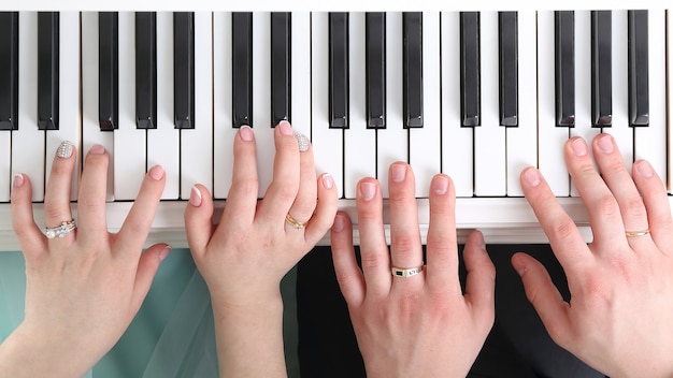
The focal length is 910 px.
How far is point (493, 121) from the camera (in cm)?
67.8
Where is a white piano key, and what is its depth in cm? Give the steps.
Location: (202, 113)
Opposite edges: (185, 199), (206, 12)
Apparent size = √((206 - 185)² + (199 - 12)²) = 188 px
Physical size ≈ 14.0 cm
Distance from the camera = focal length × physical size / apparent size = 910 × 14.0 / 188 = 67.8 cm
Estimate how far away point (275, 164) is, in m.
0.671
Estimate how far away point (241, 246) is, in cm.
69.5
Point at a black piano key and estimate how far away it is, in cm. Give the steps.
Location: (109, 71)
Opposite edges: (108, 12), (109, 130)
Apparent size = √((109 - 108)² + (130 - 12)²) = 118 px
Physical size ≈ 8.7 cm
Distance from the camera = focal length × physical size / apparent size = 910 × 8.7 / 118 = 67.1 cm
